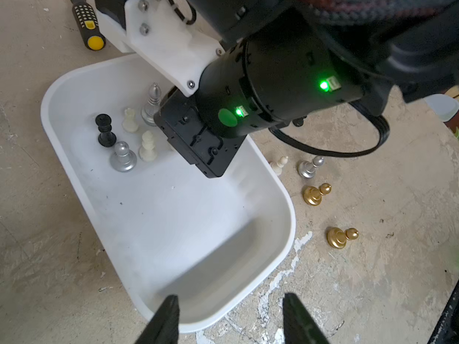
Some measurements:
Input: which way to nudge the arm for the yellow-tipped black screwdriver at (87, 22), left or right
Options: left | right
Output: left
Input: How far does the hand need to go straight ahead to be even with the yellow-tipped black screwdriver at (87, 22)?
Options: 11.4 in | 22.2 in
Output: 11.4 in
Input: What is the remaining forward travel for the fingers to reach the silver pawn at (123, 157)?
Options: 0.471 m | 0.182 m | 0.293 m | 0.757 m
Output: 0.182 m
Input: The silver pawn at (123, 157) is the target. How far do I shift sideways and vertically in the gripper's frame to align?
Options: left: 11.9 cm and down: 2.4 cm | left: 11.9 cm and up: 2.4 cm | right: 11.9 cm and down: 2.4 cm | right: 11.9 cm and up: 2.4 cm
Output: left: 11.9 cm and down: 2.4 cm
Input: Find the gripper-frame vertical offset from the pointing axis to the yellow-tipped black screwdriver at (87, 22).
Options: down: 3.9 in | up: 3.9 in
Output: up: 3.9 in
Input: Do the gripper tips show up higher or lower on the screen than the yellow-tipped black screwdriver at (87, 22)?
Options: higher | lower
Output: lower
